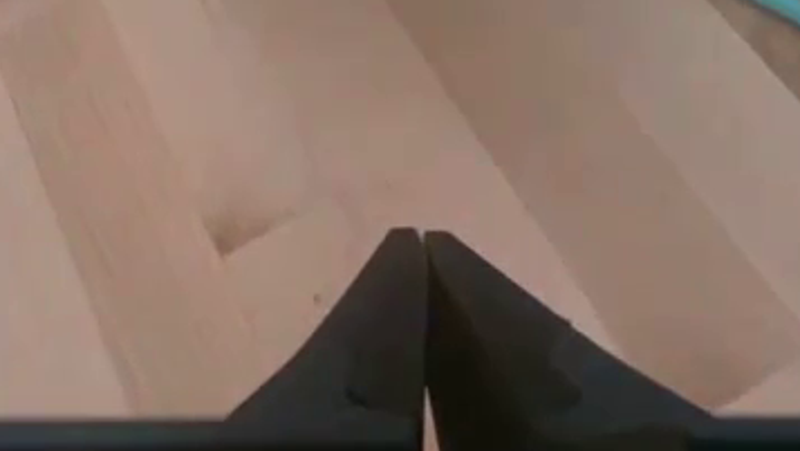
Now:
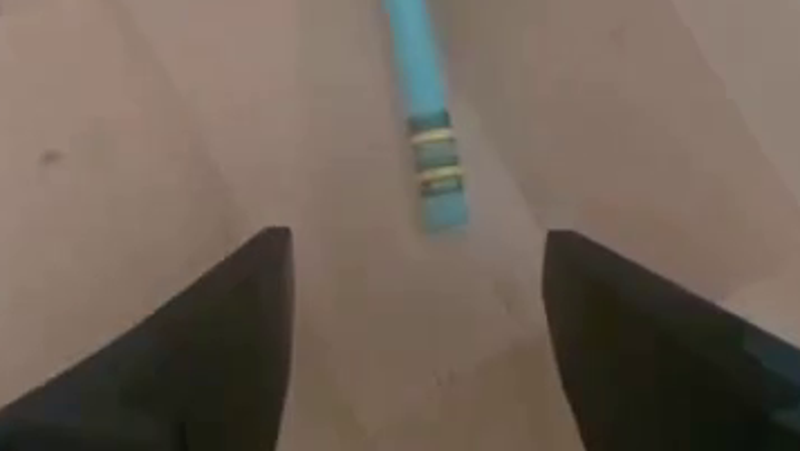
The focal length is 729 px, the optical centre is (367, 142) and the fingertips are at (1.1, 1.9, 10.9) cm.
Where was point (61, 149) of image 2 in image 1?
[320, 294]
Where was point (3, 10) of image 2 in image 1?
[295, 214]
